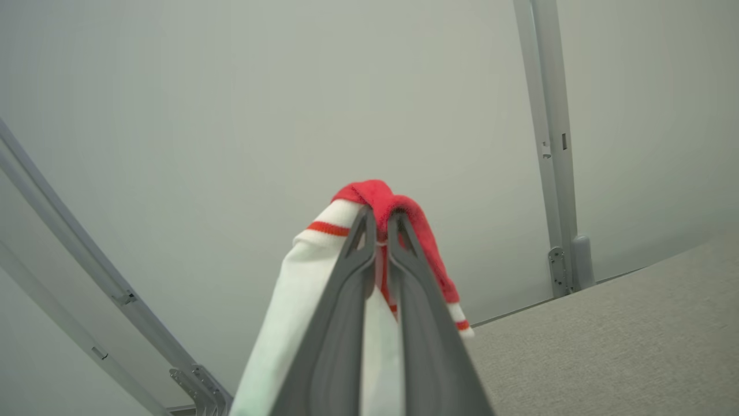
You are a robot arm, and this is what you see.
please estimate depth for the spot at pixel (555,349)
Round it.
About 34 centimetres.
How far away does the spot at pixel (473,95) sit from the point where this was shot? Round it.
The spot at pixel (473,95) sits about 52 centimetres away.
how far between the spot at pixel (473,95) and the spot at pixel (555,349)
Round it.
My estimate is 42 centimetres.
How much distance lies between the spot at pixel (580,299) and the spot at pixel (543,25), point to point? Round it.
Straight line: 46 centimetres.
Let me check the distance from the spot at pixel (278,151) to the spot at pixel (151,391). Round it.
Approximately 64 centimetres.
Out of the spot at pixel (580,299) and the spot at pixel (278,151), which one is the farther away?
Looks like the spot at pixel (278,151).
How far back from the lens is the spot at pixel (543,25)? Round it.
Roughly 48 centimetres.
